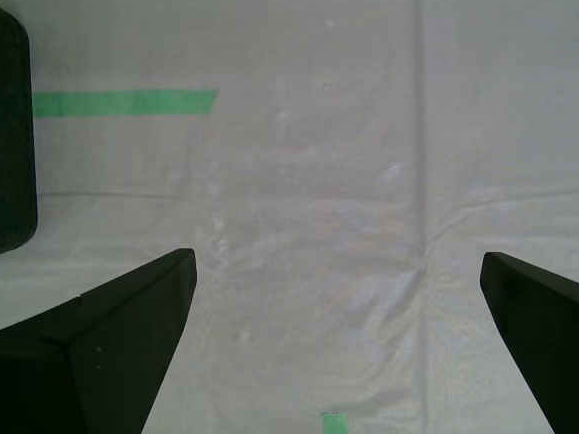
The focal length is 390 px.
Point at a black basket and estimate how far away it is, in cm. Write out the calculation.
Location: (3, 135)
Endpoints: (8, 250), (9, 14)
Apparent size = √((9 − 8)² + (250 − 14)²) = 236 px
Actual size ≈ 16.9 cm
Distance = focal length × actual size ÷ apparent size = 390 × 16.9 ÷ 236 = 27.9 cm
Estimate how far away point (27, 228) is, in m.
0.285
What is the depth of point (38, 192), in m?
0.298
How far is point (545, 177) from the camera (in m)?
0.330
